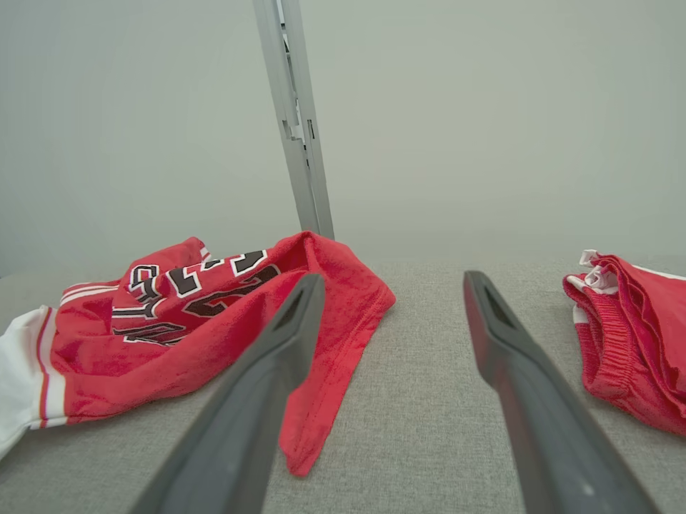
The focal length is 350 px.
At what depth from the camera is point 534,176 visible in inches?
24.23

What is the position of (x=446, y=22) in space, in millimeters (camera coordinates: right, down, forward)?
(164, -375, 542)

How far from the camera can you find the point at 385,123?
25.12 inches

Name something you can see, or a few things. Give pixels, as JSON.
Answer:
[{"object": "garment", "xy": [174, 329]}]

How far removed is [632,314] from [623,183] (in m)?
0.51

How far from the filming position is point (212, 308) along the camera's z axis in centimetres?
30.0

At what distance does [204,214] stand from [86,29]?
15.76 inches

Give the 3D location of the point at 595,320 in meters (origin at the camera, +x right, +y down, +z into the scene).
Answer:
(0.194, 0.050, 0.252)

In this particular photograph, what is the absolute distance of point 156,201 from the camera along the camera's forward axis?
835 millimetres

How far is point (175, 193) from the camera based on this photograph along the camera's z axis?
81.4 cm

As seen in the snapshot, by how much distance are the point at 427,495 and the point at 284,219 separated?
0.65 metres

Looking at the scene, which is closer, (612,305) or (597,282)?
(612,305)

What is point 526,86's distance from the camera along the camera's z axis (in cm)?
55.4

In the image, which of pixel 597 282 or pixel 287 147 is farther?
pixel 287 147

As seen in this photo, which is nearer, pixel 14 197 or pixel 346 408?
pixel 346 408

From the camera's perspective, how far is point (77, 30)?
68.9 centimetres

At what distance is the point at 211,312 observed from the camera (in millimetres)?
301

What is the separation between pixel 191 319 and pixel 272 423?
25.4 cm
